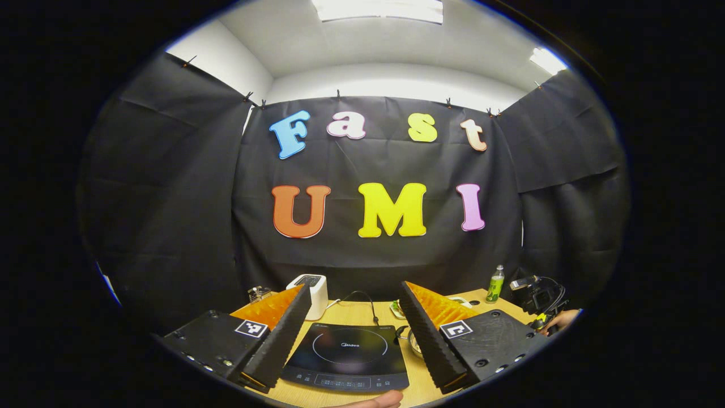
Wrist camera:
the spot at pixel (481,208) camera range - 94.0 cm.
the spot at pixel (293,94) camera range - 142.7 cm.
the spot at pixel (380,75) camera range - 127.5 cm.
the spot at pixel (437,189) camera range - 95.6 cm.
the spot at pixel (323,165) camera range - 96.0 cm.
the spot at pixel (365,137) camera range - 99.6 cm.
